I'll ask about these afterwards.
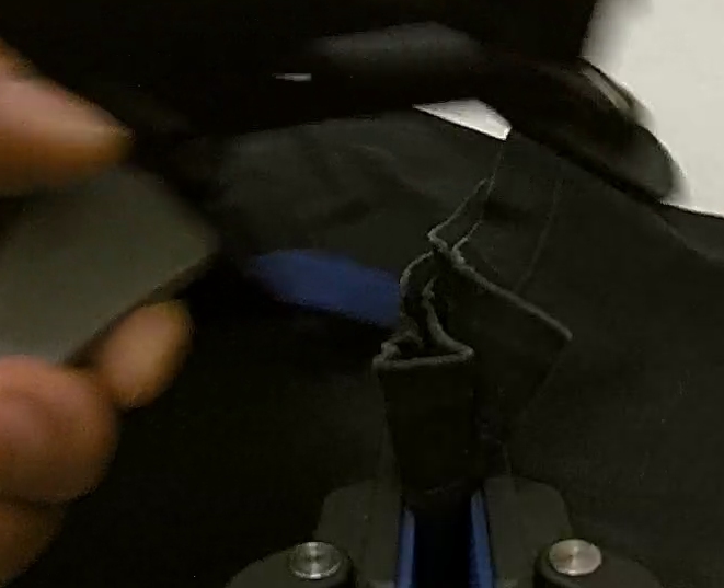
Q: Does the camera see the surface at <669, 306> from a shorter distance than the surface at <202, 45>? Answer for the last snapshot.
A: No.
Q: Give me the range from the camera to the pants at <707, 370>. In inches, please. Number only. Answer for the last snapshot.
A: 7.9
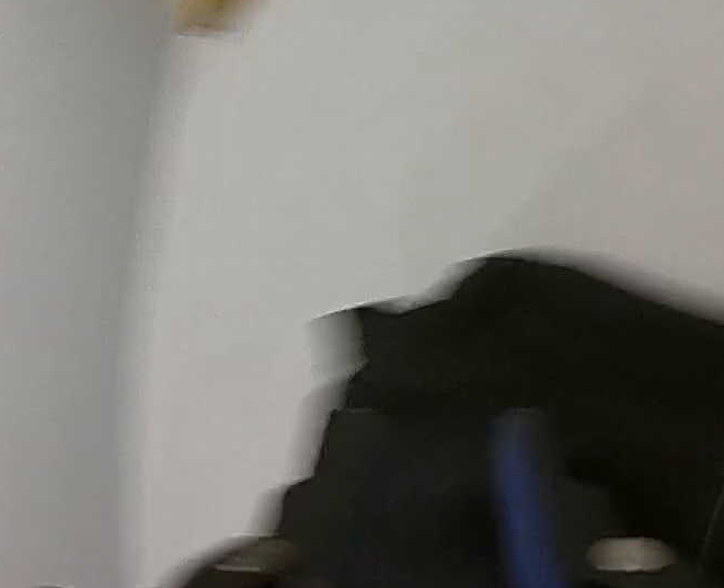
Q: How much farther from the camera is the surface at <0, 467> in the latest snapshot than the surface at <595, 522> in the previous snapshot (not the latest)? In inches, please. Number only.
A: 45.9
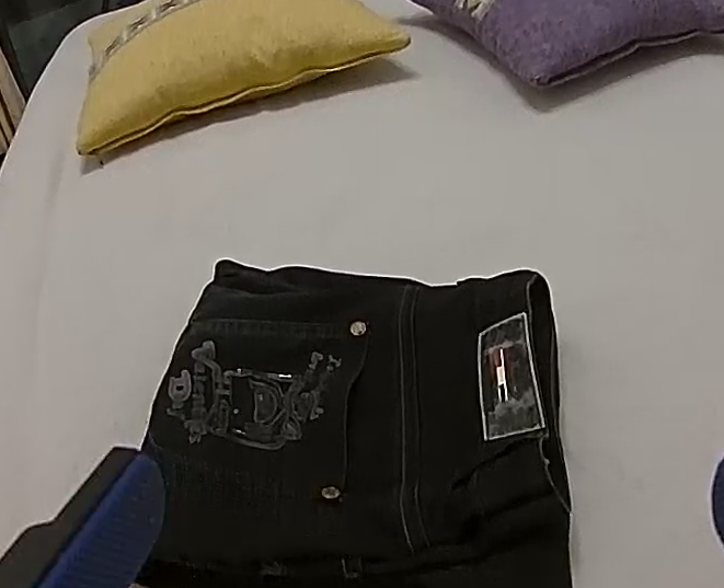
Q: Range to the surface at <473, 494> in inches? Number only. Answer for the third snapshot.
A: 14.7
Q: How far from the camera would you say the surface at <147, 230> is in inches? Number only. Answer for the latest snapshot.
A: 26.9
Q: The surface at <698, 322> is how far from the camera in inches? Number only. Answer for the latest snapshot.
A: 18.8
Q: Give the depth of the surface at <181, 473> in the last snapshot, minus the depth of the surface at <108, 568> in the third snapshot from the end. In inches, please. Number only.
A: 9.6
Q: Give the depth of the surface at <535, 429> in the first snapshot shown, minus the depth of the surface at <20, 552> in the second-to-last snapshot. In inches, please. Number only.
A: -42.6
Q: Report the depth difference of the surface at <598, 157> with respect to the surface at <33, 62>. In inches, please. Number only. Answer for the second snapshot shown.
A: -64.1
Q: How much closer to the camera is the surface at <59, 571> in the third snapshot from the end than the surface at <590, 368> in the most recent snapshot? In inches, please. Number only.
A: 12.0
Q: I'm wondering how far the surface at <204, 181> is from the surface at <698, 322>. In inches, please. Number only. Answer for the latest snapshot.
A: 20.9
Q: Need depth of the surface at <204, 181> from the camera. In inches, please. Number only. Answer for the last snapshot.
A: 29.2
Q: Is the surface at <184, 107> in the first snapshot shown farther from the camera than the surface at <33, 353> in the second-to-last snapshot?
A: No.
